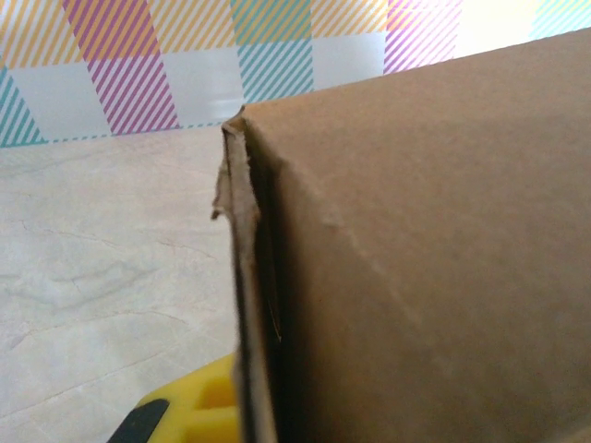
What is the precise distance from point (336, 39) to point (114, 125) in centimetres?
29.4

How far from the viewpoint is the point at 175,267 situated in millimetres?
250

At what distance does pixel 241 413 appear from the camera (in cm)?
6.0

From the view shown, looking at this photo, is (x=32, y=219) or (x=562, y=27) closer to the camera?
(x=32, y=219)

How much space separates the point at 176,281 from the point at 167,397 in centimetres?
18.4

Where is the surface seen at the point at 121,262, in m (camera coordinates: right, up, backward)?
(-0.120, -0.029, -0.257)

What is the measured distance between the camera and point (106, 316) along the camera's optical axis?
0.726ft

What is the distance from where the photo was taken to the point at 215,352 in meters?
0.197

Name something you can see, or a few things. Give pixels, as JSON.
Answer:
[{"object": "paper box", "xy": [416, 277]}]

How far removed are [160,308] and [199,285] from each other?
0.027 m

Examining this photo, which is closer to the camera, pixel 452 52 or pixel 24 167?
pixel 24 167

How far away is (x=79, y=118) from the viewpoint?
1.477 feet

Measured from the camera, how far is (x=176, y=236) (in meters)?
0.276

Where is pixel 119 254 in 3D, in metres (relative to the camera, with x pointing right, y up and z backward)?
(-0.125, -0.023, -0.265)

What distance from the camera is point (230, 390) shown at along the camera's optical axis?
0.071 m

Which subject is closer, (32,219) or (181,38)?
(32,219)

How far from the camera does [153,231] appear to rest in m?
0.284

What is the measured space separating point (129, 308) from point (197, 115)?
0.991 feet
